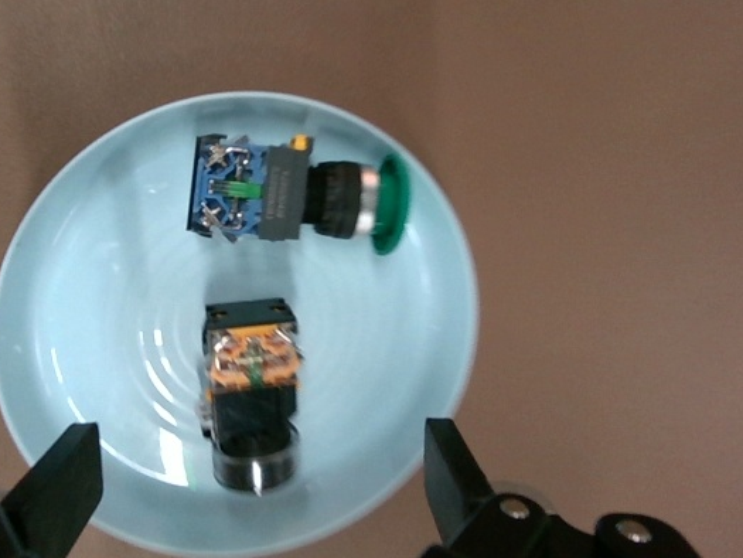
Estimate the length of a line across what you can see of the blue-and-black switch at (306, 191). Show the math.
True size ≈ 7.7 cm
Opposite edges: (192, 181), (408, 200)
Size in the image = √((408 - 192)² + (200 - 181)²) = 217 px
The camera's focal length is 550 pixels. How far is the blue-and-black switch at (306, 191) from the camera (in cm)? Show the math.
Depth = focal length × true size / size in the image = 550 × 7.7 / 217 = 19.5 cm
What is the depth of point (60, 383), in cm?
21.3
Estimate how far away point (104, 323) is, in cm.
21.3
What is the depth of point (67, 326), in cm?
21.0
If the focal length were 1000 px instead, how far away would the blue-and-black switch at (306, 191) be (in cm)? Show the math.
Depth = focal length × true size / size in the image = 1000 × 7.7 / 217 = 35.5 cm
